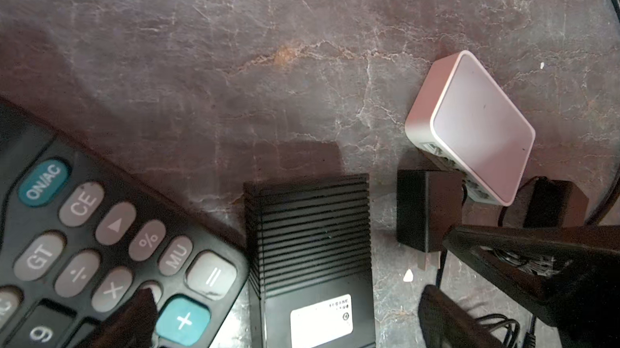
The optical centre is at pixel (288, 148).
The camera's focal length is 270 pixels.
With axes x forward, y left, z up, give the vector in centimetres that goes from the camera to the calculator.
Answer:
[9.8, 9.0, -3.0]
